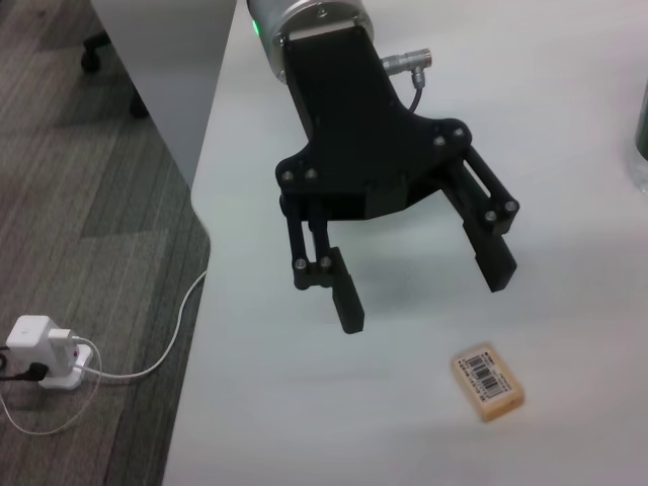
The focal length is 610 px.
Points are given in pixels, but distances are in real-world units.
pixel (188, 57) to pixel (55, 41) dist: 184.3 cm
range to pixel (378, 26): 53.7 cm
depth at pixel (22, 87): 219.0 cm
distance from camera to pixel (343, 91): 27.3 cm
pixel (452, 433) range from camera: 29.5 cm
